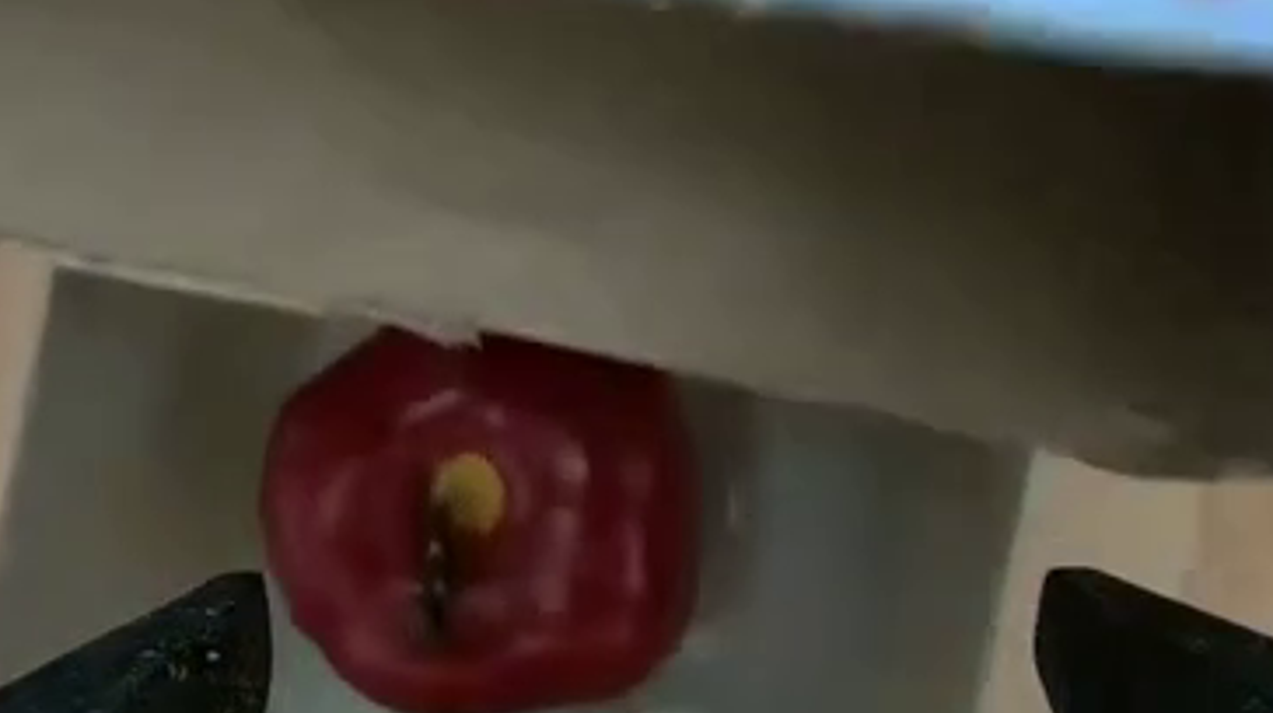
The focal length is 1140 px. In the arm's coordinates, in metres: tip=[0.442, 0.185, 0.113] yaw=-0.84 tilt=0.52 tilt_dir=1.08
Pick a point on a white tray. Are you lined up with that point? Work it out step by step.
White tray: at (823, 627)
Going straight down, the gripper lands at: (694, 612)
Error right in the picture ≈ 0.019 m
Error up in the picture ≈ -0.005 m
Picture right, in the arm's axes = (cos(yaw), sin(yaw)) = (cos(-0.84), sin(-0.84)) = (0.667, -0.745)
Picture up, in the arm's axes = (-sin(yaw), cos(yaw)) = (0.745, 0.667)
Move = error right × picture right + error up × picture up = 0.019 × (0.667, -0.745) + (-0.005) × (0.745, 0.667) = (0.009, -0.017) m
New position = tip + move = (0.442, 0.185) + (0.009, -0.017) = (0.451, 0.168) m
Length of the move = √(0.009² + (-0.017)²) = 0.019 m
Lined up (within 0.02 m)? 0.019 < 0.02, so yes
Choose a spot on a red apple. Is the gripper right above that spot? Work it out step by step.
Red apple: at (477, 519)
Going straight down, the gripper lands at: (694, 612)
Error right in the picture ≈ -0.028 m
Error up in the picture ≈ 0.013 m
Picture right, in the arm's axes = (cos(yaw), sin(yaw)) = (cos(-0.84), sin(-0.84)) = (0.667, -0.745)
Picture up, in the arm's axes = (-sin(yaw), cos(yaw)) = (0.745, 0.667)
Move = error right × picture right + error up × picture up = -0.028 × (0.667, -0.745) + 0.013 × (0.745, 0.667) = (-0.009, 0.030) m
New position = tip + move = (0.442, 0.185) + (-0.009, 0.030) = (0.433, 0.215) m
Length of the move = √((-0.009)² + 0.030²) = 0.031 m
Lined up (within 0.02 m)? 0.031 ≥ 0.02, so no
